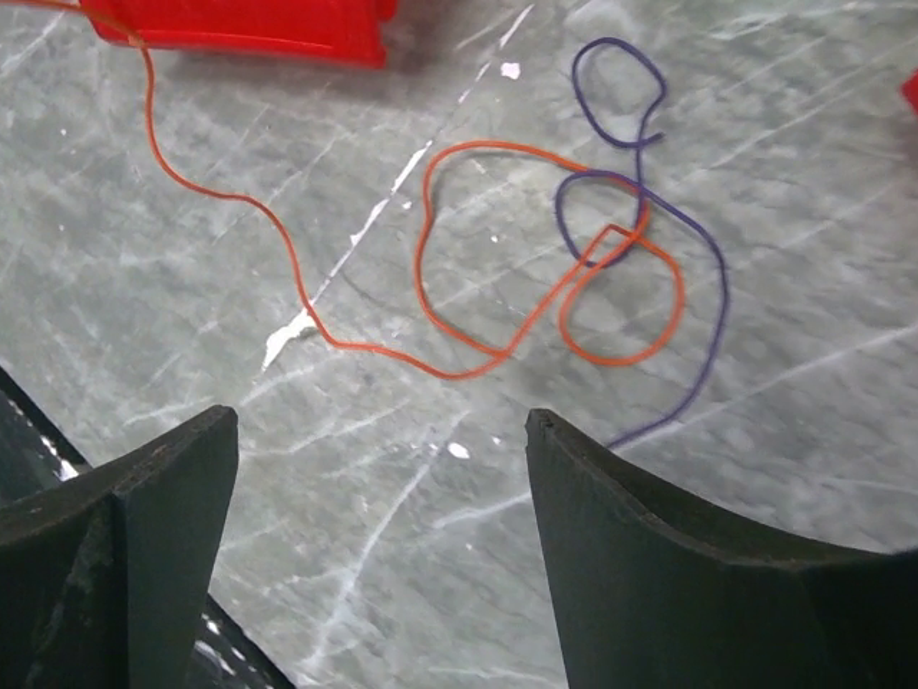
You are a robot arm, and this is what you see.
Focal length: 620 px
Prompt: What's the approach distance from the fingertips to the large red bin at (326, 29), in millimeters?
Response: 129

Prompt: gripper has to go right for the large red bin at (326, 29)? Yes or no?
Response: no

